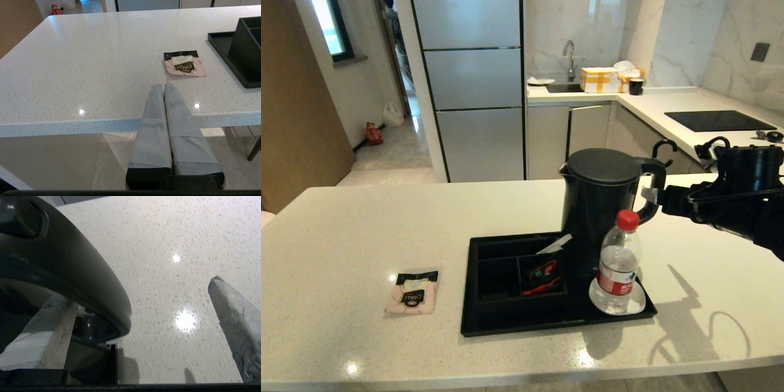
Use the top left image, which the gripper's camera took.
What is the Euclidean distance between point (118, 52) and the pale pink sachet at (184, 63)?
7.3 inches
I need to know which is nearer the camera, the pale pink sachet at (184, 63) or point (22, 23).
the pale pink sachet at (184, 63)
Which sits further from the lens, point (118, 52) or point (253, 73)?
point (118, 52)
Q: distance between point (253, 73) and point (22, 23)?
69.3 inches
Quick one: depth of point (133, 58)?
18.3 inches
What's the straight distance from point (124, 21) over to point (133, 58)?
9.7 inches
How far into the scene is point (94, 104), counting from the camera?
14.1 inches
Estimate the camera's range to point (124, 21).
25.2 inches
